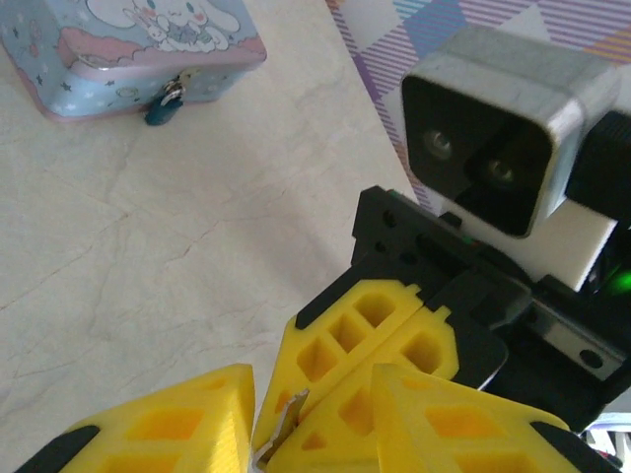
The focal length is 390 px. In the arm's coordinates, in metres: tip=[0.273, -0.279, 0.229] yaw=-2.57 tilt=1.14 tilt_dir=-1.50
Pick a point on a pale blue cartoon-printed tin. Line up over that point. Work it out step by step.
Pale blue cartoon-printed tin: at (91, 58)
Spot straight below the gripper: (51, 414)
Gap right in the picture ≈ -0.051 m (measured parallel to the ground, though from here the point appears right of the landing spot)
Gap up in the picture ≈ 0.184 m
Picture right, in the arm's axes = (cos(yaw), sin(yaw)) = (cos(-2.57), sin(-2.57)) = (-0.841, -0.541)
Picture up, in the arm's axes = (-sin(yaw), cos(yaw)) = (0.541, -0.841)
Move = gap right · picture right + gap up · picture up = -0.051 · (-0.841, -0.541) + 0.184 · (0.541, -0.841) = (0.142, -0.127) m
Goal = tip + move = (0.273, -0.279) + (0.142, -0.127) = (0.415, -0.406) m
Distance to move = √(0.142² + (-0.127)²) = 0.191 m
Lined up already (within 0.02 m)? 0.191 ≥ 0.02, so no
